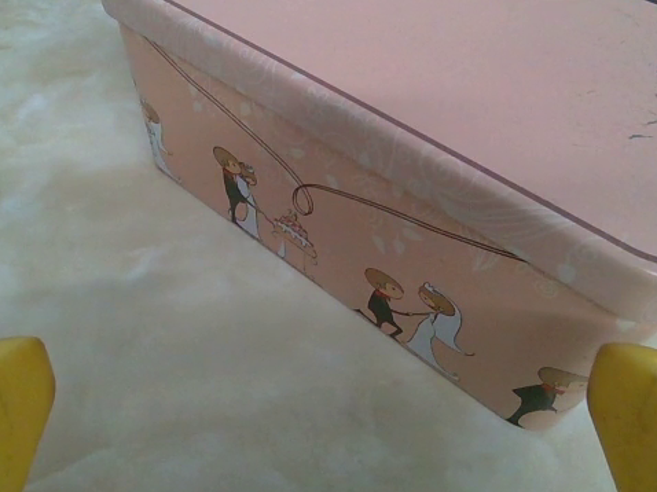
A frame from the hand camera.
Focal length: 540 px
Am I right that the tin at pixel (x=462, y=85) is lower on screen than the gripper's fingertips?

Nope

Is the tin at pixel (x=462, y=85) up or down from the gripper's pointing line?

Up

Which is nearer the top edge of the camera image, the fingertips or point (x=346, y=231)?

Point (x=346, y=231)

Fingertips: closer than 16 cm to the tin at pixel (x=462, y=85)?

Yep

